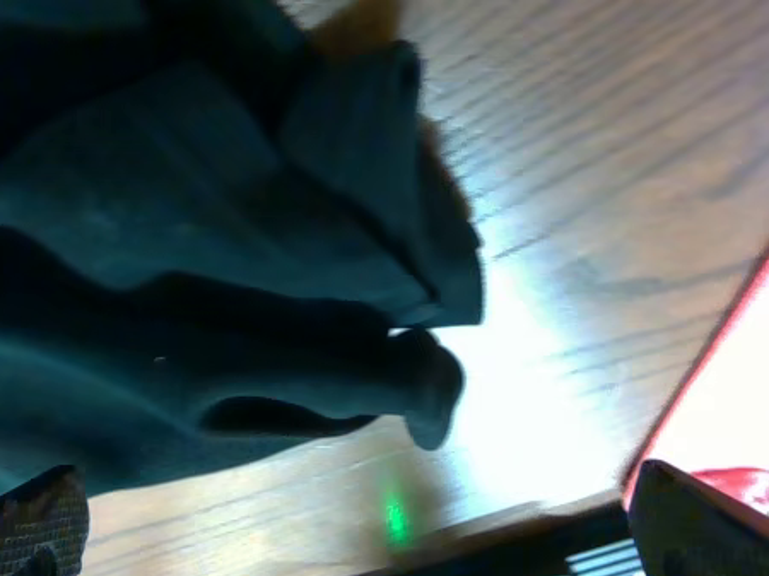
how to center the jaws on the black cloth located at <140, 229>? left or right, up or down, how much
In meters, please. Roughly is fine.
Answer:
left by 0.05, up by 0.03
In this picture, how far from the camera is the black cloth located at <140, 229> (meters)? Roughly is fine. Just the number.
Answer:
0.13
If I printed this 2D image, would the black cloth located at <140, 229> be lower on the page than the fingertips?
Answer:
no
